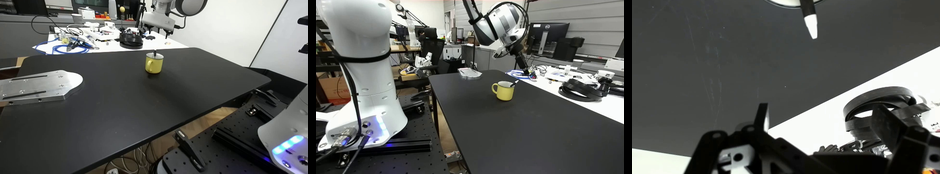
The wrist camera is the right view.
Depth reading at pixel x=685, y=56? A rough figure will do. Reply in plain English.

Approximately 32 centimetres.

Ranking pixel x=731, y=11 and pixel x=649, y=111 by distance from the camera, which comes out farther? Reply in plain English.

Pixel x=649, y=111 is further.

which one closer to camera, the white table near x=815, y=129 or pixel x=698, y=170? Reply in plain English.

Closer: pixel x=698, y=170

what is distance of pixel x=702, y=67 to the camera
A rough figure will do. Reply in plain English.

That's 35 centimetres.

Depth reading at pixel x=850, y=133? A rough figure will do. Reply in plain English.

Close to 58 centimetres.

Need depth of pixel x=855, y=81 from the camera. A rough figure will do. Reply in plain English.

Roughly 43 centimetres from the viewpoint.

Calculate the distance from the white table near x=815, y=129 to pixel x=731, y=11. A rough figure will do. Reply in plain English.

The distance is about 49 centimetres.

